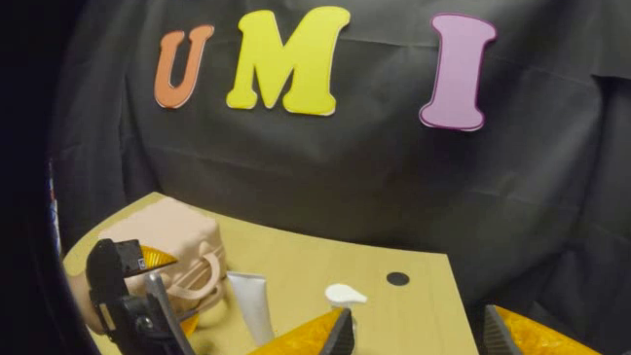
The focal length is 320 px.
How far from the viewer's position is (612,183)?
21.70 inches

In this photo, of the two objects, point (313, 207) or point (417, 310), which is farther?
point (313, 207)

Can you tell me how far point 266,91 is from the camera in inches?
32.71

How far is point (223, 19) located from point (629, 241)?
4.259ft

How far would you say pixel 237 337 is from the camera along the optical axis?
0.511 metres

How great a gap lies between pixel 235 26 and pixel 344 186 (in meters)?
0.612

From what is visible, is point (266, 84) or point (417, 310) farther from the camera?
point (266, 84)

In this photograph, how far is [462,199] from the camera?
0.755 metres

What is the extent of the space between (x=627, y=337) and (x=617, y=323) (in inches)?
2.30

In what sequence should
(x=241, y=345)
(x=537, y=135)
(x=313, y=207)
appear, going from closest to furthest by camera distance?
(x=241, y=345) → (x=537, y=135) → (x=313, y=207)

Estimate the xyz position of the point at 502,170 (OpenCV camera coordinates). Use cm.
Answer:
(46.9, -2.6, 71.0)

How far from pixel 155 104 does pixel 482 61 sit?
97.1 cm

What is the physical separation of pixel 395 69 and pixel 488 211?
1.566ft

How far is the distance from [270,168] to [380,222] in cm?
34.1

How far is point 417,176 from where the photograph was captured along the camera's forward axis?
0.772 metres

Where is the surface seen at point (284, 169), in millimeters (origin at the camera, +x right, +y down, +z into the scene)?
(-84, -25, 866)

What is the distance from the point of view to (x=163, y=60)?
2.950ft

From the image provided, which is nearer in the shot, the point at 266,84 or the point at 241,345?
the point at 241,345

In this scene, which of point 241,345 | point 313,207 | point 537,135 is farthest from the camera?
point 313,207

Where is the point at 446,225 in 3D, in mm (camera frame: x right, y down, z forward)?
(342, 142, 783)

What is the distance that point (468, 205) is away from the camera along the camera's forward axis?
2.465 feet

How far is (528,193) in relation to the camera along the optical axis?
2.267ft

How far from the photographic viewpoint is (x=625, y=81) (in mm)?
502
